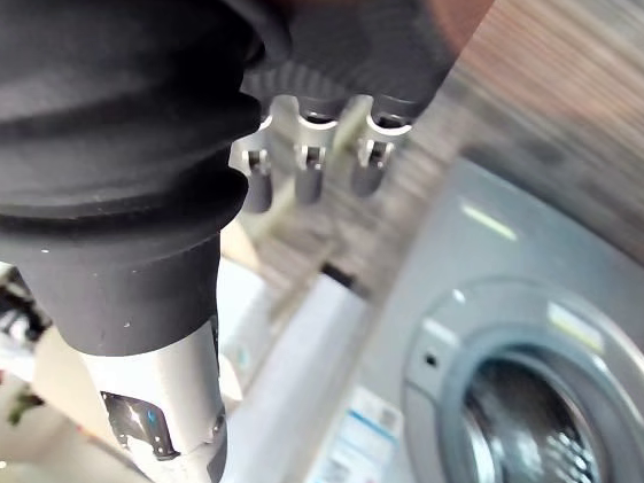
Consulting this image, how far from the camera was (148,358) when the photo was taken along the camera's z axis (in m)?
0.06

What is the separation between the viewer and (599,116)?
58.3 centimetres

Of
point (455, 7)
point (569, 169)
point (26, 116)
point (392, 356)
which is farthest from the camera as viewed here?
point (569, 169)

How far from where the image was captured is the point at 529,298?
55.4cm

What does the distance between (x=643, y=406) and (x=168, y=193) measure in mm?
755

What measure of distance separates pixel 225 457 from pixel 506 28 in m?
0.67

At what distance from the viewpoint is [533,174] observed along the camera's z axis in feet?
2.29

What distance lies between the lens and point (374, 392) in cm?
41.0

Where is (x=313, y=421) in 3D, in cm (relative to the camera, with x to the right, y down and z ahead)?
(-1.1, 24.6, 45.4)

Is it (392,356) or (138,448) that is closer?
(138,448)

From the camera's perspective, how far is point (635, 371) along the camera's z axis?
547mm

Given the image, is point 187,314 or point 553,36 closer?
point 187,314

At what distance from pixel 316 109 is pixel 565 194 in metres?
0.75

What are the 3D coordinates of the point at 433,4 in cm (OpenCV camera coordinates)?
(1.9, -4.0, 6.1)

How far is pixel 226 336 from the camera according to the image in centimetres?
49.0

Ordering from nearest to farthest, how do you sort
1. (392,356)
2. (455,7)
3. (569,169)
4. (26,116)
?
(26,116)
(455,7)
(392,356)
(569,169)

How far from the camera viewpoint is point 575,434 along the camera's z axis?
0.51 metres

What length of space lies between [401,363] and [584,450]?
337 millimetres

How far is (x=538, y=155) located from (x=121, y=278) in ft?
2.54

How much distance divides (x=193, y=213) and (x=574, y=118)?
2.400 ft

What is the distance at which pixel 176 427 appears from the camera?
0.230 feet

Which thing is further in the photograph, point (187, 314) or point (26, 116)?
point (187, 314)

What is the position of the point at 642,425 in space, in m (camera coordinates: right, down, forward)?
(0.492, 0.282, 0.509)
